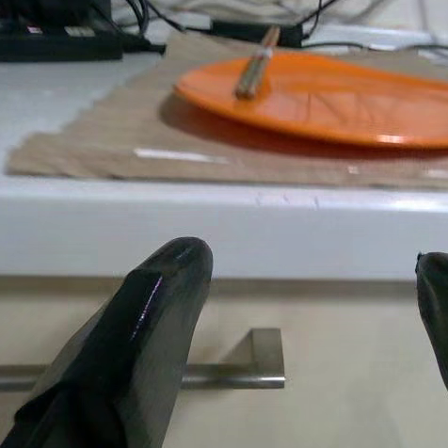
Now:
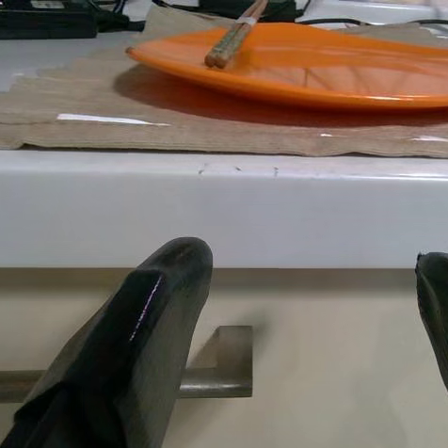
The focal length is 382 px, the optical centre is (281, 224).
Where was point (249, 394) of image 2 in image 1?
[282, 386]
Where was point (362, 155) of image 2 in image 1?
[382, 186]
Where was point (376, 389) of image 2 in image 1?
[385, 386]
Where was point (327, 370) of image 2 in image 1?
[343, 368]
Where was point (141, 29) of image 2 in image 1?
[162, 52]
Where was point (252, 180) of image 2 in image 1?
[296, 207]
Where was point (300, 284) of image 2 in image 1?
[326, 292]
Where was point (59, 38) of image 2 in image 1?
[89, 62]
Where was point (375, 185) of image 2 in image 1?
[394, 212]
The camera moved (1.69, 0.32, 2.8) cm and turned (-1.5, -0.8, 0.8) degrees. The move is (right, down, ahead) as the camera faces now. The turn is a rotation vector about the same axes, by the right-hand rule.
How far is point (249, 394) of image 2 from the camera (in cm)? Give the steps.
Match in image 1: (282, 386)
Lens distortion: small
Without the rotation = (282, 386) rotated by (1.5, 0.8, -0.8) degrees = (289, 374)
Parallax in x = 289 - 249 = 40 px
Pixels from centre = 289 - 281 = 8 px
Depth = (focal length * move right - pixels from centre * move ahead) / parallax = (382 * 1.69 - 8 * 2.8) / 40 = (645.58 - 22.4) / 40 = 623.18 / 40 = 15.6 cm
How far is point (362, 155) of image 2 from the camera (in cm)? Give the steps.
Match in image 1: (382, 186)
Lens distortion: small
Without the rotation = (382, 186) rotated by (1.5, 0.8, -0.8) degrees = (387, 174)
Parallax in x = 387 - 362 = 25 px
Pixels from centre = 387 - 281 = 106 px
Depth = (focal length * move right - pixels from centre * move ahead) / parallax = (382 * 1.69 - 106 * 2.8) / 25 = (645.58 - 296.8) / 25 = 348.78 / 25 = 14.0 cm
